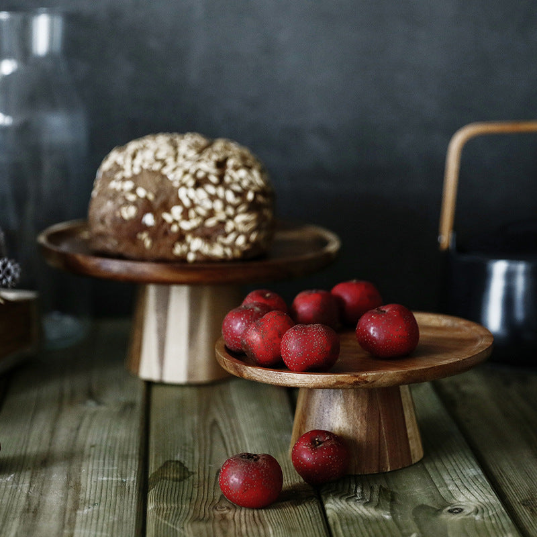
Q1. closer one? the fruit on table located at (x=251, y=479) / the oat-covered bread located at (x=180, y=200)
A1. fruit on table

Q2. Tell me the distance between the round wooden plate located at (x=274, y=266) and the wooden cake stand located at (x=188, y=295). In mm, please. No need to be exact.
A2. 72

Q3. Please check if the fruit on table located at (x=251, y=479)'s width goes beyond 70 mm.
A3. no

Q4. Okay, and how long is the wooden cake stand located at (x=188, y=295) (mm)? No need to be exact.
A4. 209

